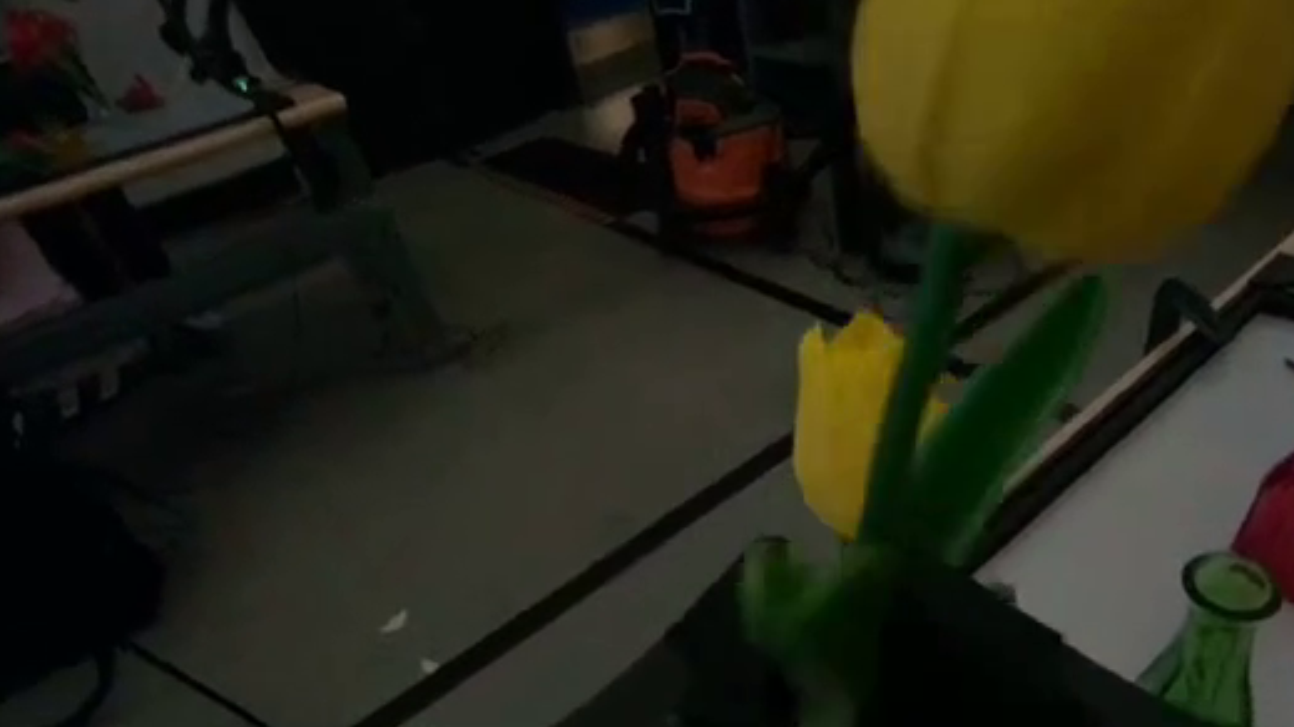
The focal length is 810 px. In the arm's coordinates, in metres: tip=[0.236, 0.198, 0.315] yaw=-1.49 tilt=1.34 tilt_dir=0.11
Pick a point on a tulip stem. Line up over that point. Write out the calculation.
Tulip stem: at (904, 474)
Spot straight below the gripper: (844, 581)
Offset right in the picture ≈ 0.009 m
Offset up in the picture ≈ 0.000 m
Picture right, in the arm's axes = (cos(yaw), sin(yaw)) = (cos(-1.49), sin(-1.49)) = (0.081, -0.997)
Picture up, in the arm's axes = (-sin(yaw), cos(yaw)) = (0.997, 0.081)
Move = offset right * picture right + offset up * picture up = 0.009 * (0.081, -0.997) + 0.000 * (0.997, 0.081) = (0.001, -0.009) m
Goal = tip + move = (0.236, 0.198) + (0.001, -0.009) = (0.237, 0.189) m
Length of the move = sqrt(0.001^2 + (-0.009)^2) = 0.009 m
Lined up to begin with (within 0.02 m)? 0.009 < 0.02, so yes
